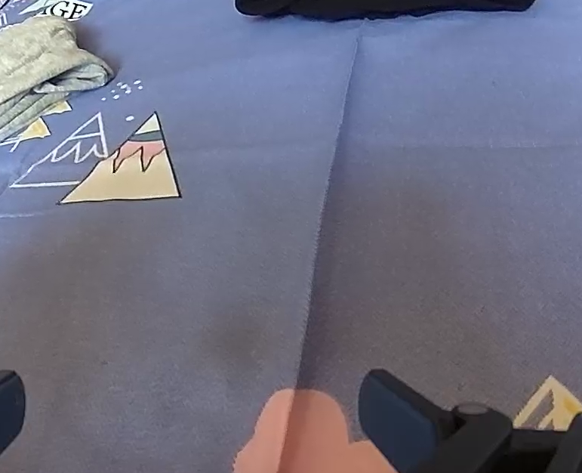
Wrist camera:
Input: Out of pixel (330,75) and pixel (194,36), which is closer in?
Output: Pixel (330,75).
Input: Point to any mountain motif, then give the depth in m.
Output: (118,162), 0.346 meters
